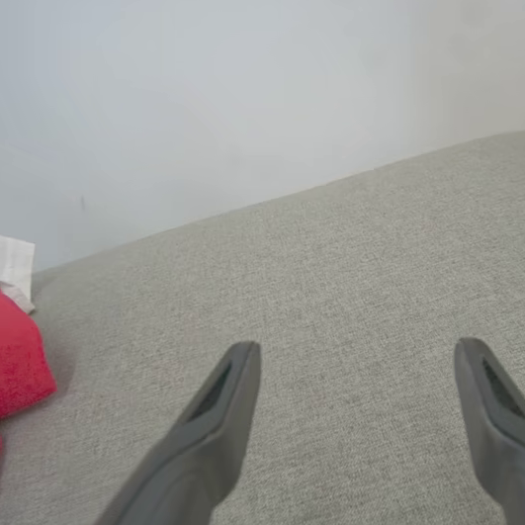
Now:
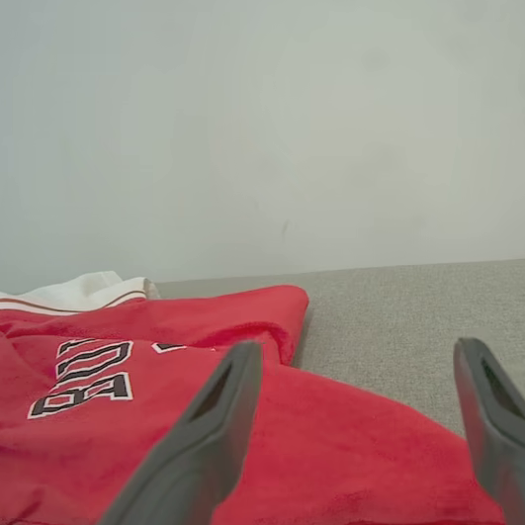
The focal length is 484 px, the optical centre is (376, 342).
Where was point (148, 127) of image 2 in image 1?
out of view
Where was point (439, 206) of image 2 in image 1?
[245, 142]
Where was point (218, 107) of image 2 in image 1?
out of view
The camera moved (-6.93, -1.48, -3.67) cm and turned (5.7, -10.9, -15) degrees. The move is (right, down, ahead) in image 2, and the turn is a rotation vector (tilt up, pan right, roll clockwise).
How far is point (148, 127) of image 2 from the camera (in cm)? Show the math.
In image 1: out of view, so can't triangulate
Depth ≈ 61.4 cm
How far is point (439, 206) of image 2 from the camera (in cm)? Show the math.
In image 1: (245, 142)
Lens distortion: small
With the camera's turn undone = (245, 142) rotated by (-5.7, 10.9, 15) degrees = (388, 186)
Disparity in x = 388 − 439 = -51 px
Pixels from centre = 388 − 376 = 12 px
Depth = (focal length × move right − pixels from centre × move ahead) ÷ disparity = (484 × (-6.93) − 12 × (-3.67)) ÷ (-51) = (-3354.12 − (-44.04)) ÷ (-51) = -3310.08 ÷ (-51) = 64.9 cm
